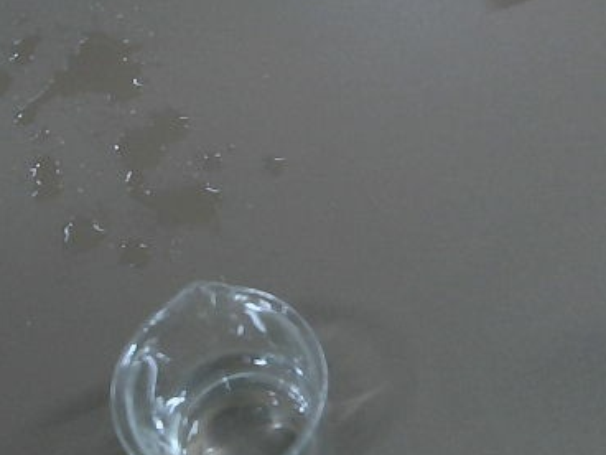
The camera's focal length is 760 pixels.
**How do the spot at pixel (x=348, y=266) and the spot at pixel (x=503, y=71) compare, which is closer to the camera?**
The spot at pixel (x=348, y=266).

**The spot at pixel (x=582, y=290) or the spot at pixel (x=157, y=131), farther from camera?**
The spot at pixel (x=157, y=131).

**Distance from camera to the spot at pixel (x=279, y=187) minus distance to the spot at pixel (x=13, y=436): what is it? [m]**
Roughly 0.041 meters.

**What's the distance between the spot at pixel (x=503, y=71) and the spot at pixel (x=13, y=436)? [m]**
Roughly 0.217 meters.

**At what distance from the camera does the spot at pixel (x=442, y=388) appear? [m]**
Roughly 0.232 meters.

